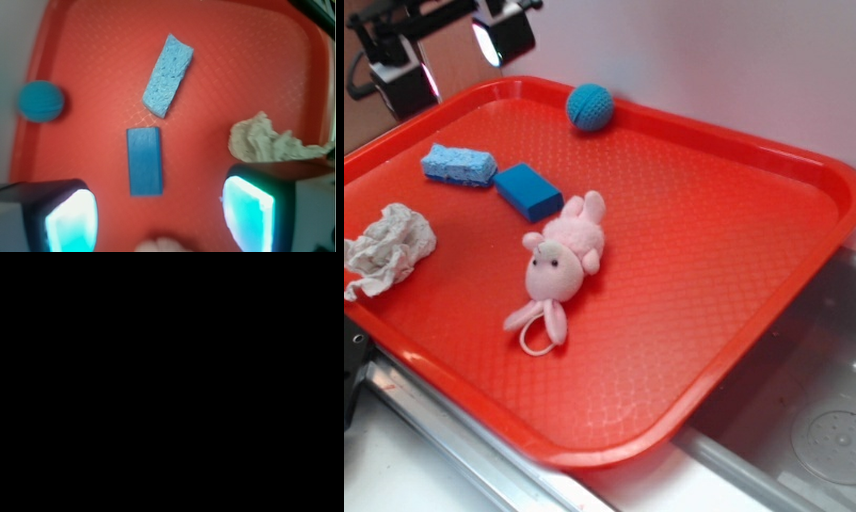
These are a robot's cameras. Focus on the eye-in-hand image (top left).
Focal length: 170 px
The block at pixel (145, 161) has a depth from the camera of 160 mm.
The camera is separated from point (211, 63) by 169 mm.
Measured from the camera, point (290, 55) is 163 mm away.
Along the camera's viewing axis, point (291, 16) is 163 mm out.
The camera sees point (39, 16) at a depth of 180 mm.
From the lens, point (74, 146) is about 180 mm away.
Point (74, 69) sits 183 mm from the camera.
